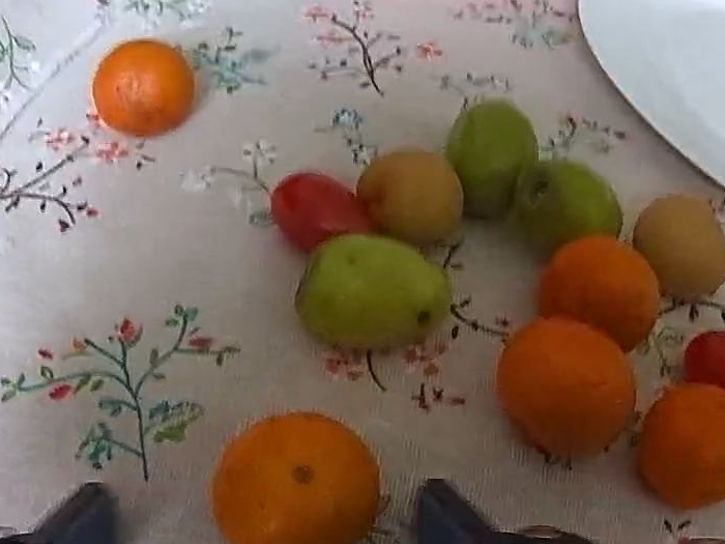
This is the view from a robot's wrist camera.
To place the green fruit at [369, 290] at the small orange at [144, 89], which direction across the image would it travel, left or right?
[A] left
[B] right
[A]

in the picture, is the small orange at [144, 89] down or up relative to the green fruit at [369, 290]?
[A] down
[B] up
[B]

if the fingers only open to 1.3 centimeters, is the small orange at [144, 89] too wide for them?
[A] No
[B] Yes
[B]

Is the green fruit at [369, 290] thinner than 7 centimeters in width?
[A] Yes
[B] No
[A]

